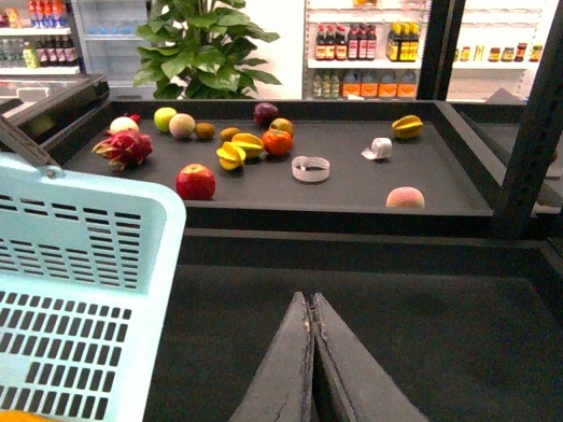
### For this photo, is the spot at [532, 365] or the spot at [107, 266] closer to the camera? Format: JSON
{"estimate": "spot at [107, 266]"}

### How much distance separates the camera from the spot at [446, 206]? Answer in cm. Format: JSON
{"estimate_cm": 98.5}

### Find the distance between the spot at [449, 178] and the camera. Answer in cm. Format: JSON
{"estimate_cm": 109.4}

